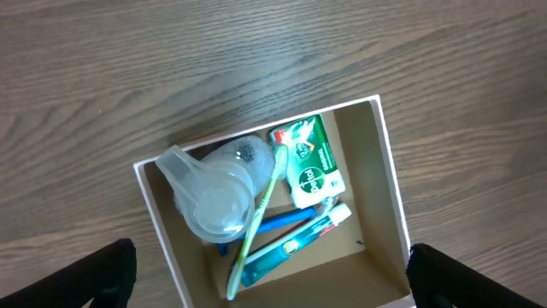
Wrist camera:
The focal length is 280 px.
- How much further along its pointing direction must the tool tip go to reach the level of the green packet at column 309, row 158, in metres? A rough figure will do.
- 0.18 metres in the pointing direction.
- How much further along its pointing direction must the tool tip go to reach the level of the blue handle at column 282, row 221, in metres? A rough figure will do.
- 0.17 metres in the pointing direction.
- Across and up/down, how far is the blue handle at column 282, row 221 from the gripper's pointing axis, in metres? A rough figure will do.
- The gripper should go 0.01 metres right and 0.13 metres down.
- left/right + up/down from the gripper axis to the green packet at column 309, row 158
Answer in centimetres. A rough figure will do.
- It's 4 centimetres right and 6 centimetres down.
